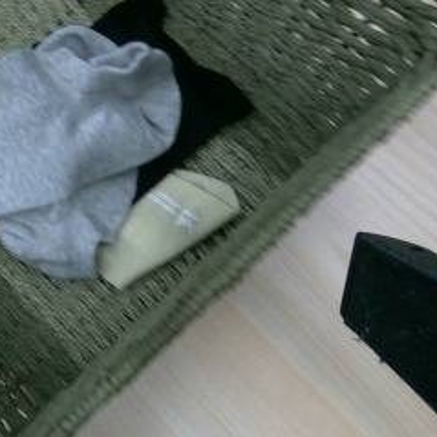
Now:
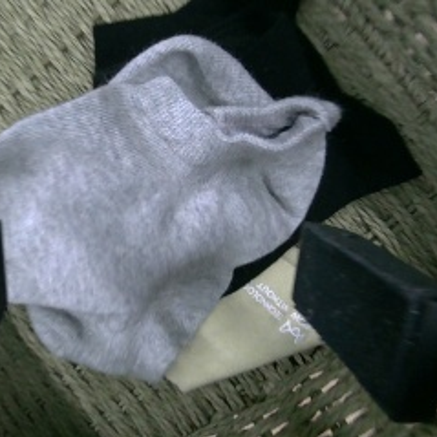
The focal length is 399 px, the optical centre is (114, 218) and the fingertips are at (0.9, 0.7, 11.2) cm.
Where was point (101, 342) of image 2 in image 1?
[45, 235]
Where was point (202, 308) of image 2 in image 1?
[118, 212]
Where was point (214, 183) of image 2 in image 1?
[102, 109]
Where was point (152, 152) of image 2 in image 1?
[58, 88]
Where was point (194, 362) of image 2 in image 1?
[122, 261]
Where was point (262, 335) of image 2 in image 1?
[165, 230]
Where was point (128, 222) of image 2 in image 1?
[49, 132]
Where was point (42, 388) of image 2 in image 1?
[16, 310]
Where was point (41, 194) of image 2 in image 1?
out of view
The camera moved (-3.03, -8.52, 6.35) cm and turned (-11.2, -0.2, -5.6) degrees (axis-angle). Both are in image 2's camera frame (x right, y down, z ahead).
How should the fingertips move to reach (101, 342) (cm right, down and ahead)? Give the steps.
In image 1: (45, 235)
Lens distortion: small
Without the rotation = (45, 235) rotated by (11.2, 0.2, 5.6) degrees = (48, 150)
Parallax in y = 150 − 342 = -192 px
Pixels from centre = 150 − 218 = -68 px
Depth = (focal length × move down − pixels from centre × move ahead) ÷ parallax = (399 × (-8.52) − (-68) × 6.35) ÷ (-192) = (-3399.48 − (-431.8)) ÷ (-192) = -2967.68 ÷ (-192) = 15.5 cm
Right of the camera = (x − centre x) × depth ÷ focal length = (101 − 114) × 15.5 ÷ 399 = -0.5 cm
Down from the camera = (y − centre y) × depth ÷ focal length = (342 − 218) × 15.5 ÷ 399 = 4.8 cm
Offset = (right, down, depth) − fingertips = (-0.5, 4.8, 15.5) − (0.9, 0.7, 11.2) = (-1.4, 4.1, 4.3) cm
Between the fingers? no
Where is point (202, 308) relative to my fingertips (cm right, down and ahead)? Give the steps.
In image 1: (118, 212)
Lens distortion: small
Without the rotation = (118, 212) rotated by (11.2, 0.2, 5.6) degrees = (124, 133)
Parallax in y = 133 − 308 = -175 px
Pixels from centre = 133 − 218 = -85 px
Depth = (focal length × move down − pixels from centre × move ahead) ÷ parallax = (399 × (-8.52) − (-85) × 6.35) ÷ (-175) = (-3399.48 − (-539.75)) ÷ (-175) = -2859.73 ÷ (-175) = 16.3 cm
Right of the camera = (x − centre x) × depth ÷ focal length = (202 − 114) × 16.3 ÷ 399 = 3.6 cm
Down from the camera = (y − centre y) × depth ÷ focal length = (308 − 218) × 16.3 ÷ 399 = 3.7 cm
Offset = (right, down, depth) − fingertips = (3.6, 3.7, 16.3) − (0.9, 0.7, 11.2) = (2.7, 3.0, 5.1) cm
Between the fingers? no
